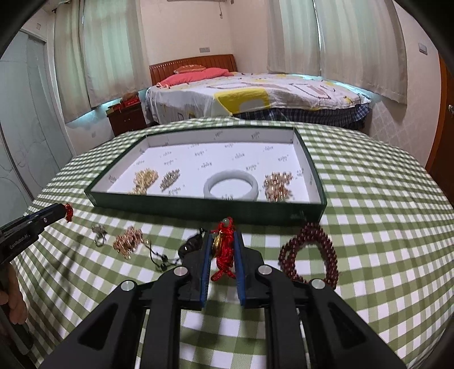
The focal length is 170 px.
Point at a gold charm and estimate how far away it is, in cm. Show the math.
Pixel: (172, 176)
Edges: (160, 188), (179, 169)
Size in pixels = sqrt((179 - 160)^2 + (188 - 169)^2) = 27 px
Physical size ≈ 4.2 cm
Depth = focal length * physical size / size in pixels = 170 * 4.2 / 27 = 26.4 cm
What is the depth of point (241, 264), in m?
0.082
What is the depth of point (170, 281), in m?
0.068
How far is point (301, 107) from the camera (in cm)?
67.1
